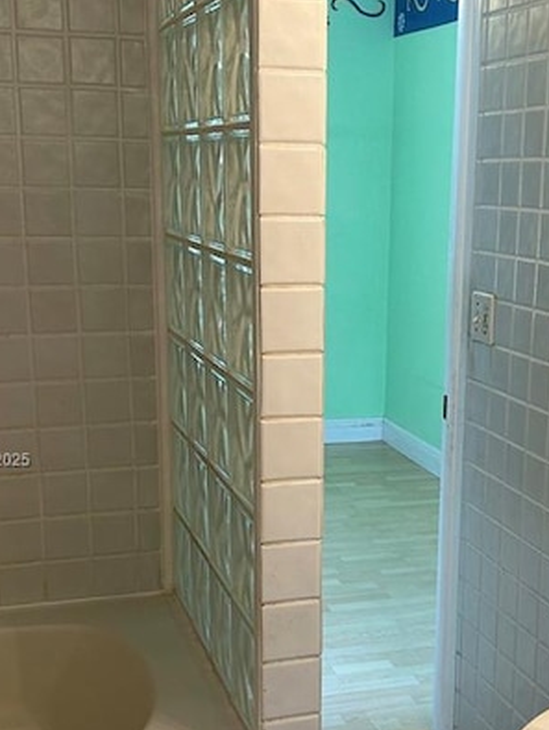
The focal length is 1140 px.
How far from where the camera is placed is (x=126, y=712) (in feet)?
7.30

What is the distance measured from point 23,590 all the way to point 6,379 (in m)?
0.46

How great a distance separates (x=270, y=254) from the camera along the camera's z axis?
5.37 feet

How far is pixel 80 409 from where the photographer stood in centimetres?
246

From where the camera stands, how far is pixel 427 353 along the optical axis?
17.5ft

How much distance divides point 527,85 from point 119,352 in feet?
3.27

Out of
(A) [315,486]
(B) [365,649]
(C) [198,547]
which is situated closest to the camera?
(A) [315,486]

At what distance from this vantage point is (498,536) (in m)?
2.44

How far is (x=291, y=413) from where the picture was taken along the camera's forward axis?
5.53 ft

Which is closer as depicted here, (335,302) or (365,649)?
(365,649)

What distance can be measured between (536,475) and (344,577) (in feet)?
6.06

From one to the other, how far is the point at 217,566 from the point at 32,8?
1137mm

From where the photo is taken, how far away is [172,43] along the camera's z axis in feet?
7.36

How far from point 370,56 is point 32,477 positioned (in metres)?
3.82

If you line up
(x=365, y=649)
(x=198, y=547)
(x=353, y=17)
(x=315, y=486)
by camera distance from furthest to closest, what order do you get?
(x=353, y=17) > (x=365, y=649) > (x=198, y=547) > (x=315, y=486)

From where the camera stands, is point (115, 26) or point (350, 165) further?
point (350, 165)

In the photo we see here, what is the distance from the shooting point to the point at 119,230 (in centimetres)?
243

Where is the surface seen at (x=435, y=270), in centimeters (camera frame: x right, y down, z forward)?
(73, -43, 520)

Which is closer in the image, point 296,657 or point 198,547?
point 296,657

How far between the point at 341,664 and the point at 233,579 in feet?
4.71

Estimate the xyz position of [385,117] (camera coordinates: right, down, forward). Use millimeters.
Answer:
(555, -1219, 5752)

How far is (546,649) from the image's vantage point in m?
2.22

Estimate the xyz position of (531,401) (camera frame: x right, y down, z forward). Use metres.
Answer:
(0.51, 0.07, 2.25)
